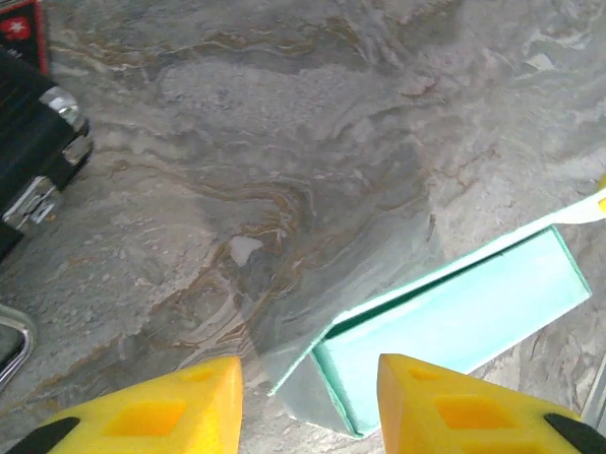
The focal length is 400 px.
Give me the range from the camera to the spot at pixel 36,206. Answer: 19.1cm
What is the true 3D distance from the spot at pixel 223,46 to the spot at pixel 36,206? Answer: 17.0cm
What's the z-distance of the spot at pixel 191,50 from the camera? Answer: 27.8cm
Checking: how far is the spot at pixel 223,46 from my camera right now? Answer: 28.7cm
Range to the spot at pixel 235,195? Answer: 26.6cm
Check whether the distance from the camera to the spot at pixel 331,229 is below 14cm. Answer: no
